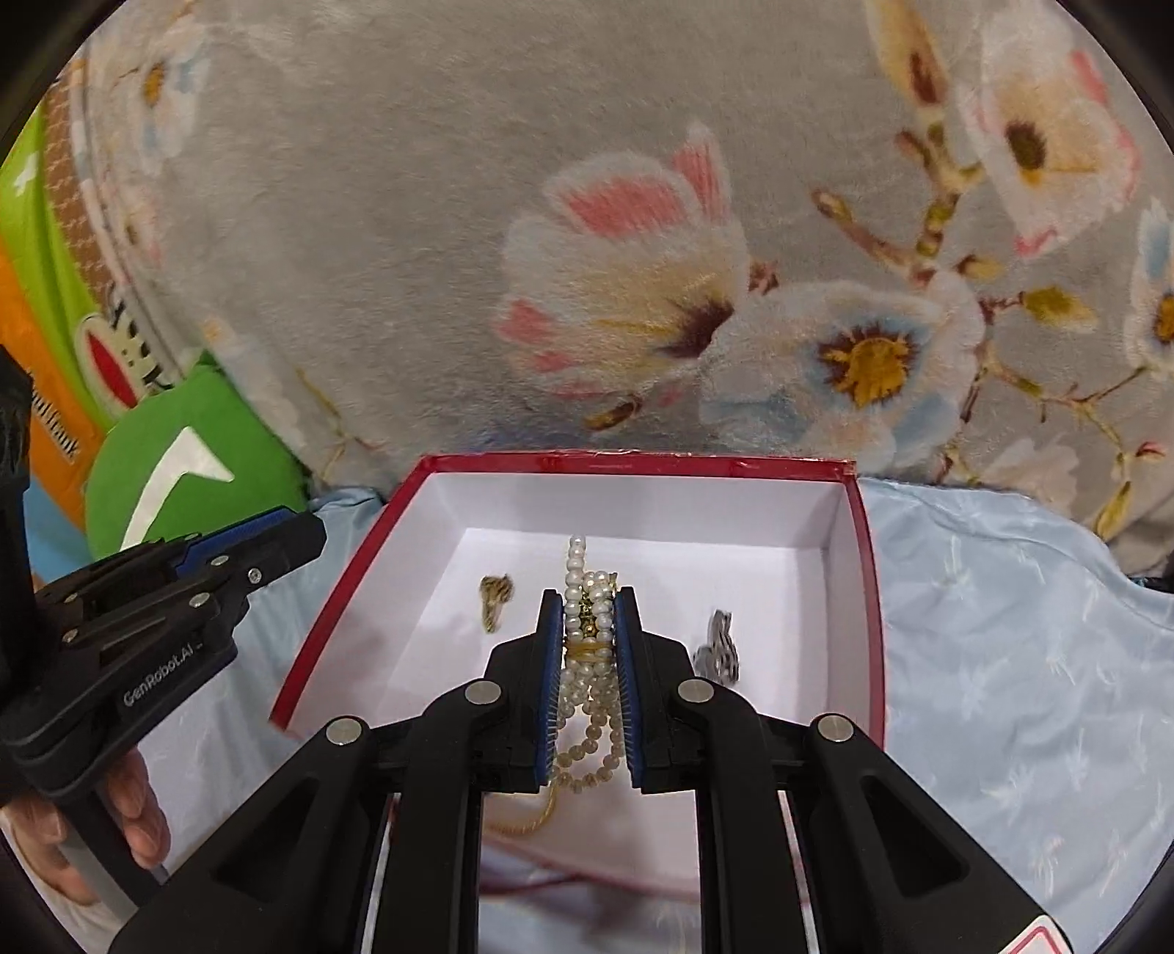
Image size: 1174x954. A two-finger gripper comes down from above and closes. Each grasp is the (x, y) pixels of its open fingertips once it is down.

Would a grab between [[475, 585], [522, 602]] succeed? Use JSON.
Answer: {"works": true}

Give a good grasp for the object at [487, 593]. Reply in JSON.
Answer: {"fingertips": [[466, 586], [532, 603]]}

